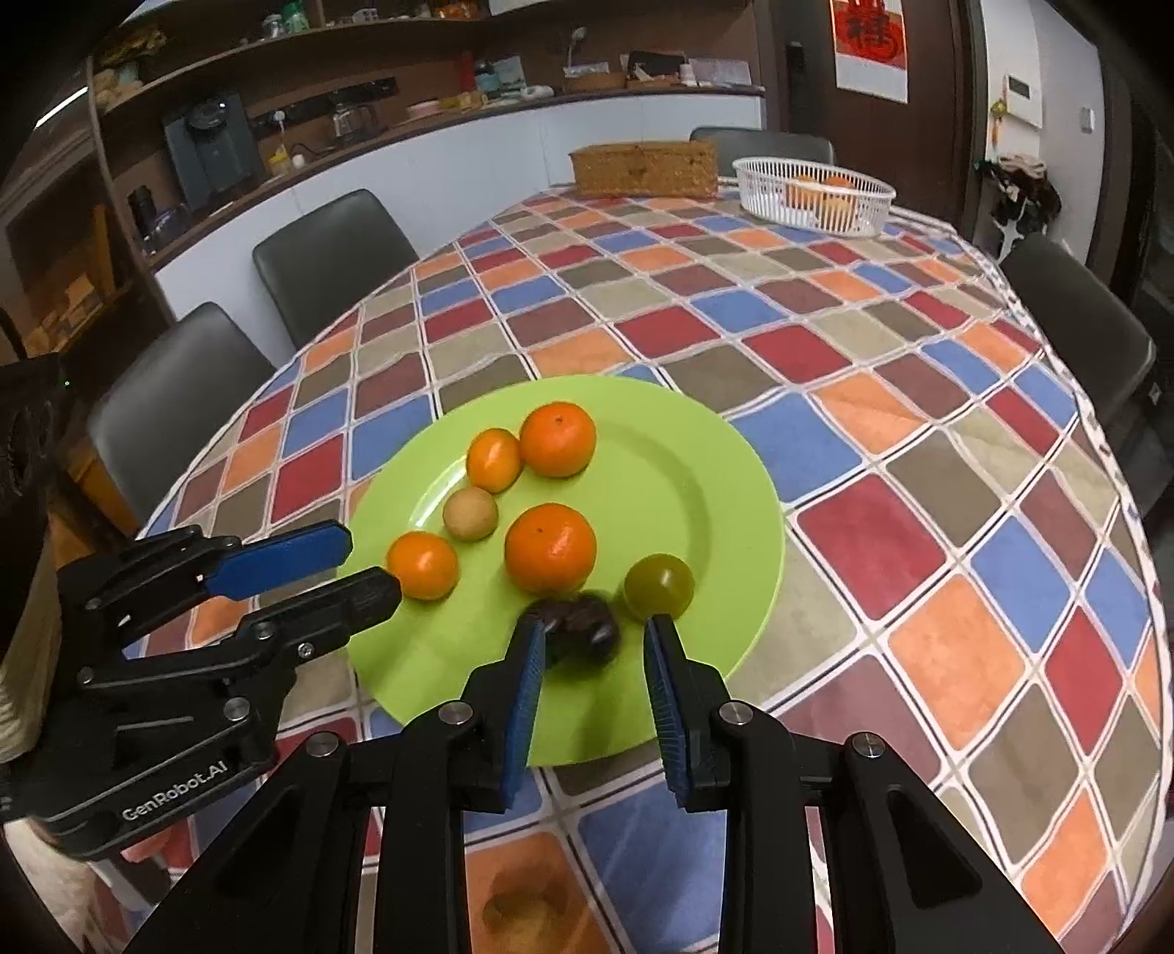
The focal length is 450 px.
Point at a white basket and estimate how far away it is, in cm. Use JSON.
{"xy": [780, 190], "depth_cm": 48.4}
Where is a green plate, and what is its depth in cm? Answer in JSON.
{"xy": [670, 481], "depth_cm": 23.1}
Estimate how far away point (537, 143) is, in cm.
140.7
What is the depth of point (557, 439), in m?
0.226
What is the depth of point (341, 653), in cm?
19.9
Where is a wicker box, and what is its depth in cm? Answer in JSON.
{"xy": [617, 166], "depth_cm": 62.8}
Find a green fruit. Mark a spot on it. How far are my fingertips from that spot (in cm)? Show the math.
Where the fingertips would meet: pixel (597, 630), depth: about 12.9 cm
Green fruit: pixel (658, 584), depth: about 17.3 cm
Forward = object depth - fingertip depth = 17.3 - 12.9 = 4.4 cm
Right of the fingertips: about 2.4 cm
Down from the fingertips: about -0.6 cm
Distance = sqrt(forward^2 + right^2 + down^2) = sqrt(4.4^2 + 2.4^2 + (-0.6)^2) = 5.0 cm
